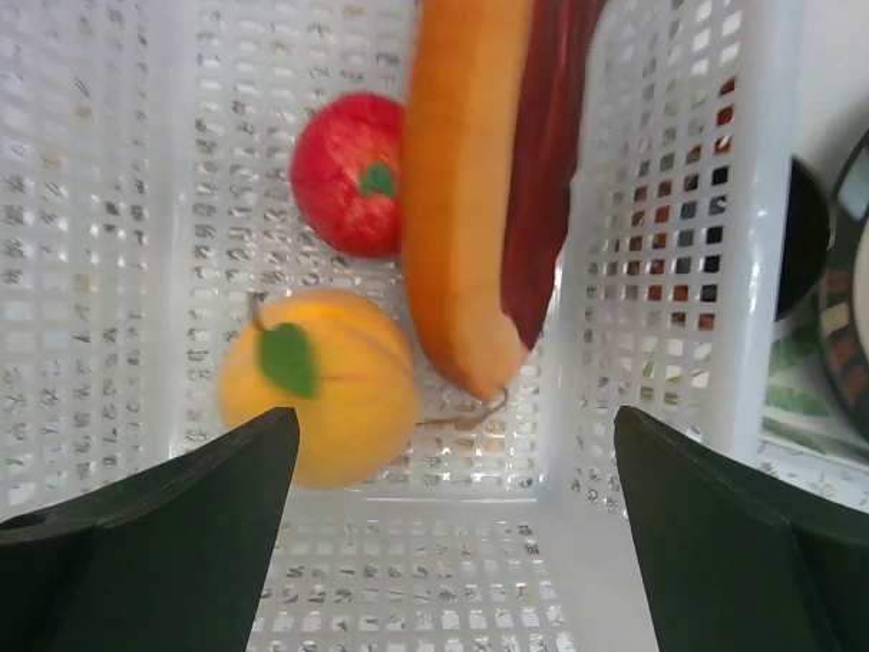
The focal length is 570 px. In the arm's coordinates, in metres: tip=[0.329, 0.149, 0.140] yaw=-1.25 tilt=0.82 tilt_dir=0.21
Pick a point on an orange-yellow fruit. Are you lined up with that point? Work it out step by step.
Orange-yellow fruit: at (359, 420)
Spot straight below the gripper: (429, 372)
Error right in the picture: about -0.029 m
Error up in the picture: about -0.010 m
Picture right, in the arm's axes = (cos(yaw), sin(yaw)) = (cos(-1.25), sin(-1.25)) = (0.315, -0.949)
Picture up, in the arm's axes = (-sin(yaw), cos(yaw)) = (0.949, 0.315)
Move = error right * picture right + error up * picture up = -0.029 * (0.315, -0.949) + (-0.010) * (0.949, 0.315) = (-0.019, 0.024) m
Goal = tip + move = (0.329, 0.149) + (-0.019, 0.024) = (0.310, 0.173) m
Distance to move = sqrt((-0.019)^2 + 0.024^2) = 0.031 m
Lined up (within 0.02 m)? 0.031 >= 0.02, so no
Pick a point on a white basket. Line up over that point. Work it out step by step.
White basket: at (479, 563)
Spot straight below the gripper: (429, 372)
Error right in the picture: about 0.022 m
Error up in the picture: about -0.084 m
Picture right, in the arm's axes = (cos(yaw), sin(yaw)) = (cos(-1.25), sin(-1.25)) = (0.315, -0.949)
Picture up, in the arm's axes = (-sin(yaw), cos(yaw)) = (0.949, 0.315)
Move = error right * picture right + error up * picture up = 0.022 * (0.315, -0.949) + (-0.084) * (0.949, 0.315) = (-0.073, -0.047) m
Goal = tip + move = (0.329, 0.149) + (-0.073, -0.047) = (0.256, 0.102) m
Distance to move = sqrt((-0.073)^2 + (-0.047)^2) = 0.087 m
Lined up to begin with (within 0.02 m)? 0.087 >= 0.02, so no
